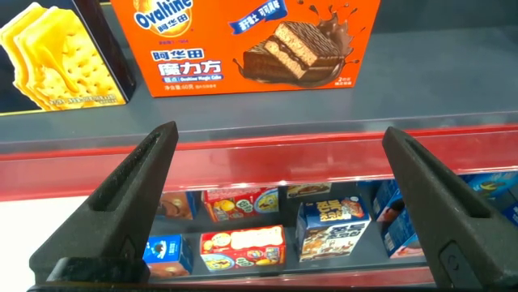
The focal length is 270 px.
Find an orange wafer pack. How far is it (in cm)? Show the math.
Position in the image: (242, 45)
Edges: (131, 48), (366, 48)
Span in the image = 366 − 131 = 235 px
Physical span ≈ 17.6 cm
Distance from the camera = focal length × physical span ÷ span in the image = 270 × 17.6 ÷ 235 = 20.2 cm
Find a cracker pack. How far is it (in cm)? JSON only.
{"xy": [57, 56], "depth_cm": 18.9}
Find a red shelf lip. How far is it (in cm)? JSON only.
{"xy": [259, 162], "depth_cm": 20.5}
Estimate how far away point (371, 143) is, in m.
0.20
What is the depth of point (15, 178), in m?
0.20
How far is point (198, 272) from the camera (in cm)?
51.6
